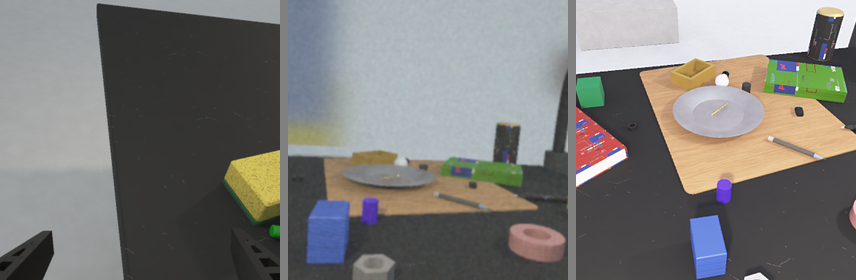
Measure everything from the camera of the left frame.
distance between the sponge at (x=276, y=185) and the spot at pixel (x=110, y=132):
201 millimetres
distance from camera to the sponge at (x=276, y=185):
297 millimetres
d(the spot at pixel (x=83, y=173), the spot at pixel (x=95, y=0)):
1863 millimetres
